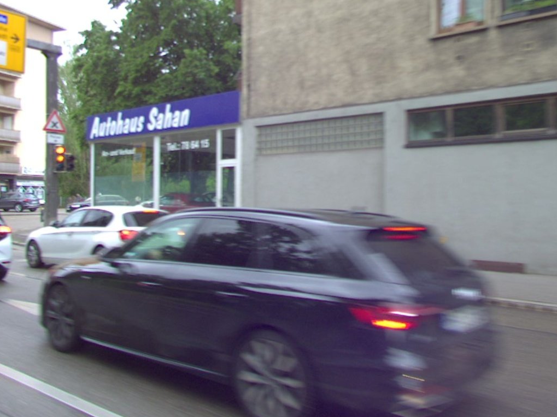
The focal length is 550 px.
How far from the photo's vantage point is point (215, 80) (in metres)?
27.5

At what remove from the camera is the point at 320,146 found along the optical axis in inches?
552

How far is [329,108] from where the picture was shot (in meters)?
13.7

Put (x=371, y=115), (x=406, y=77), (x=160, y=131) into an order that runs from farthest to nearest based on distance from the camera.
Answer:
(x=160, y=131) → (x=371, y=115) → (x=406, y=77)

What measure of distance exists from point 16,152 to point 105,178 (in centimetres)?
1725

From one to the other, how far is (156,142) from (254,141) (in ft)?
21.9

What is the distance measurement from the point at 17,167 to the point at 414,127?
1798 inches

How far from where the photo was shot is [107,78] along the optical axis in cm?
2763

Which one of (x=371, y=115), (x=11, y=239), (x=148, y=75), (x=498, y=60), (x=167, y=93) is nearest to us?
(x=11, y=239)

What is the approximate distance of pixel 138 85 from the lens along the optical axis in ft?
87.9

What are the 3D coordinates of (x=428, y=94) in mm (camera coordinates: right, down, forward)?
(3348, -2470, 11908)

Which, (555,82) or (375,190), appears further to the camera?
(375,190)

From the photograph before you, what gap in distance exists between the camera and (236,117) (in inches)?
621

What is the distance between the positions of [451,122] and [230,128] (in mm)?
6499

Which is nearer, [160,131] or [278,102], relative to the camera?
[278,102]

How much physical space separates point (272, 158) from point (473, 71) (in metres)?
5.91

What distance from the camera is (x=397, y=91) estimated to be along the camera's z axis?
12.5m

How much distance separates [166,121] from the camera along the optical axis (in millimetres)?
17776

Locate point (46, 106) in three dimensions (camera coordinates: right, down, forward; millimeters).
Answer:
(-22375, -9667, 53131)

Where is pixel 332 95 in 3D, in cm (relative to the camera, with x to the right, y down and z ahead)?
(137, -278, 1366)

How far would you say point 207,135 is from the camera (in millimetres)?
18485

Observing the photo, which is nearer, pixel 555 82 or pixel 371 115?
pixel 555 82

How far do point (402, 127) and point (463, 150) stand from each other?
1544 mm
